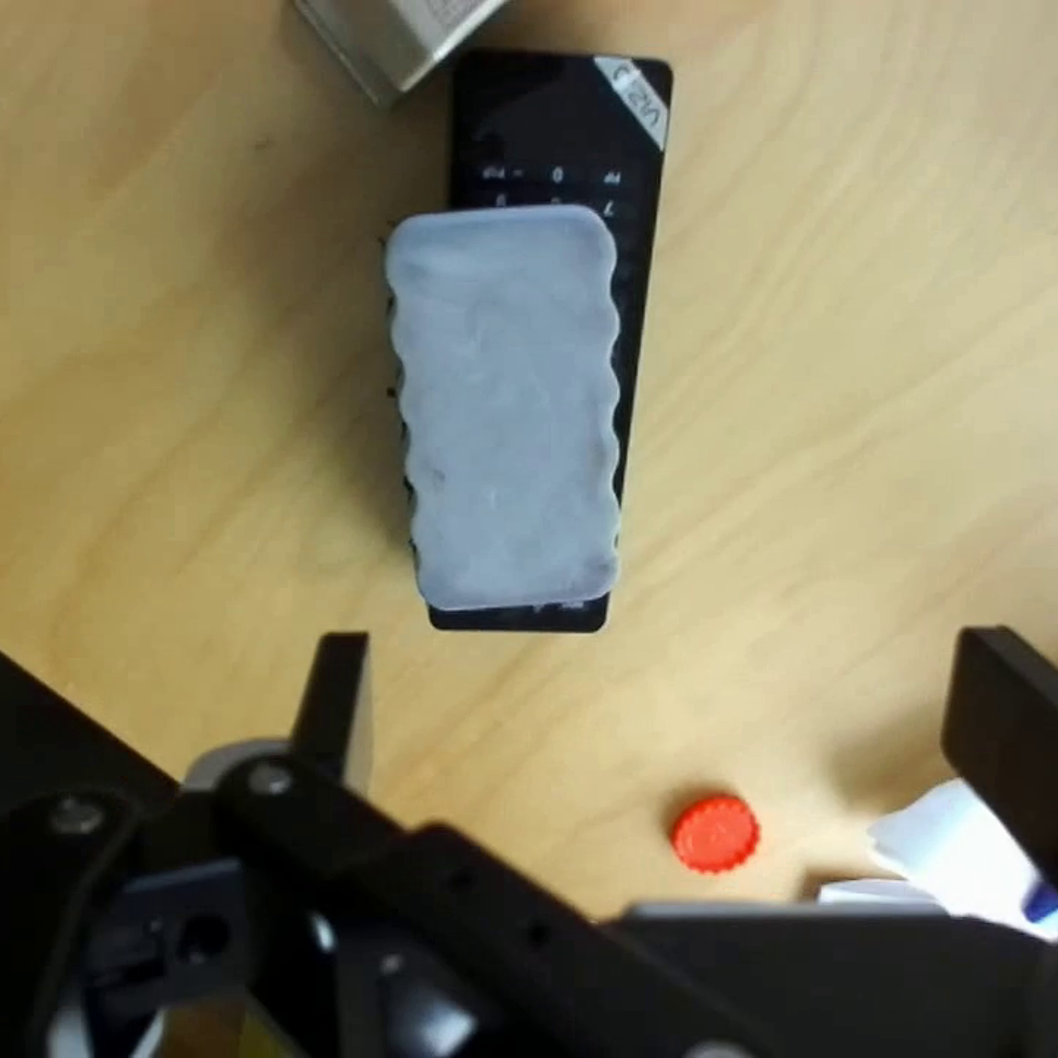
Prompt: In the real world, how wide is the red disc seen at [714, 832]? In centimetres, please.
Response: ~3.2 cm

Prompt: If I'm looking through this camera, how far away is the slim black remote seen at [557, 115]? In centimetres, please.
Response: ~25.7 cm

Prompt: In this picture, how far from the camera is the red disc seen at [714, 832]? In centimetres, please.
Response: ~39.0 cm

